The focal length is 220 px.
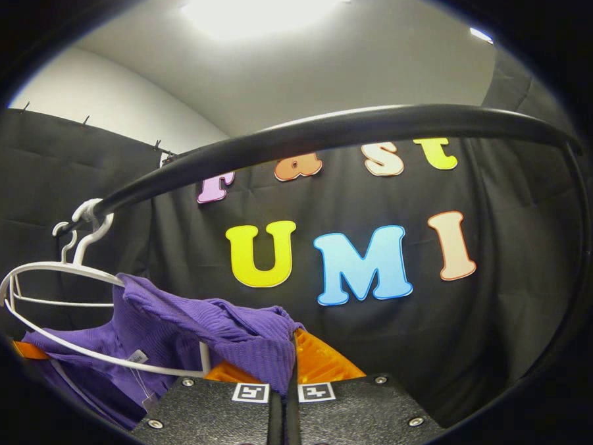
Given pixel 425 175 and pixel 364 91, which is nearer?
pixel 425 175

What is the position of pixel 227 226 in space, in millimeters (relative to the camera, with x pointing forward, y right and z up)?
(963, -328, -18)

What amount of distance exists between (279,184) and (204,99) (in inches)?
84.84

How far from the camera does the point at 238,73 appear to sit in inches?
67.73

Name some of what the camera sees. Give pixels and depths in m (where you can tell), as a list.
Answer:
- rail (322, 139): 0.073 m
- sweater (170, 323)

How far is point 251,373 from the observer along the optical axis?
73 mm

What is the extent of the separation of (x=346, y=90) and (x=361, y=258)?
2579 millimetres

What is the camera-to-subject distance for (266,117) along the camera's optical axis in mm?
2732

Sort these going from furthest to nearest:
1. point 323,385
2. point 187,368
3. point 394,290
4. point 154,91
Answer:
point 154,91 > point 394,290 > point 187,368 > point 323,385

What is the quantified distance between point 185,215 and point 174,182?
3.490 feet

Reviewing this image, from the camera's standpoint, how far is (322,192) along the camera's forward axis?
3.007 ft

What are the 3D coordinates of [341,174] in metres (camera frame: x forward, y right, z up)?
(0.919, 0.208, 0.249)

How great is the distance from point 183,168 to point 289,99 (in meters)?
2.917

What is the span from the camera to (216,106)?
225.8 cm

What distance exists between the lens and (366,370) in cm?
57.2

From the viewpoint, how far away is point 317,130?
0.072 m

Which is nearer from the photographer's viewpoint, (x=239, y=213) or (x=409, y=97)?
(x=239, y=213)

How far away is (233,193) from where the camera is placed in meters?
1.020
